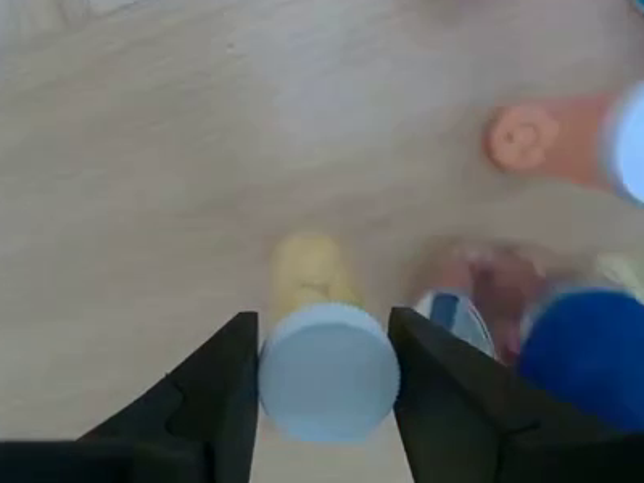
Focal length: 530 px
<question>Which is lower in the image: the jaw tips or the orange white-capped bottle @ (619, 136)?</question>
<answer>the jaw tips</answer>
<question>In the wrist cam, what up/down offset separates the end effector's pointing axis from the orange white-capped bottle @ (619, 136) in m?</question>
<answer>0.039 metres up</answer>
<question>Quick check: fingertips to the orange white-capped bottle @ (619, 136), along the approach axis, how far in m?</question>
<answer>0.009 metres</answer>
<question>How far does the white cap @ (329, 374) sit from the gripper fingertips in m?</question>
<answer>0.019 metres</answer>
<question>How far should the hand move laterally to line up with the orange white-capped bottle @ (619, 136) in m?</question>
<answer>0.059 metres to the right</answer>
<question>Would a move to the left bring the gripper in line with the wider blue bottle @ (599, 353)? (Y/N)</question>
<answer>N</answer>
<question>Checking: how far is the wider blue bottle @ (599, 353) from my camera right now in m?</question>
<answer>0.101 metres</answer>
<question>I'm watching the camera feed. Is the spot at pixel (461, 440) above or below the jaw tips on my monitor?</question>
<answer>below</answer>
